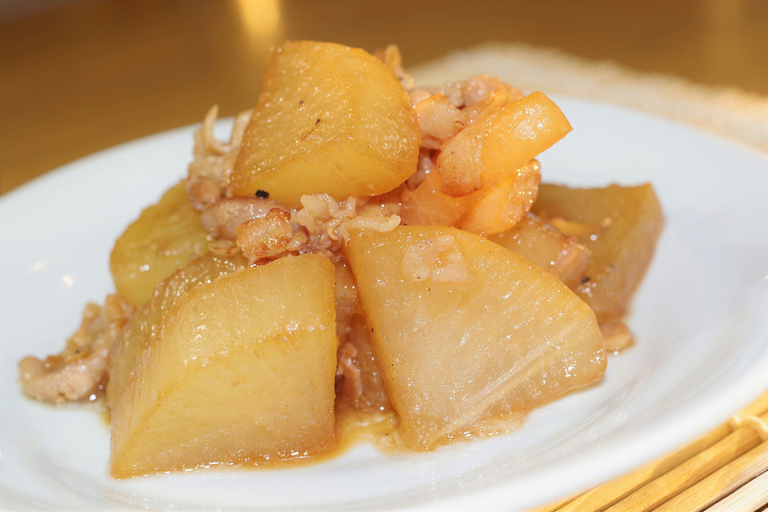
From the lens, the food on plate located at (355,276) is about 7.1 inches away.
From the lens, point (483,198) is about 7.3 inches away.
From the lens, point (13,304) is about 8.7 inches away.
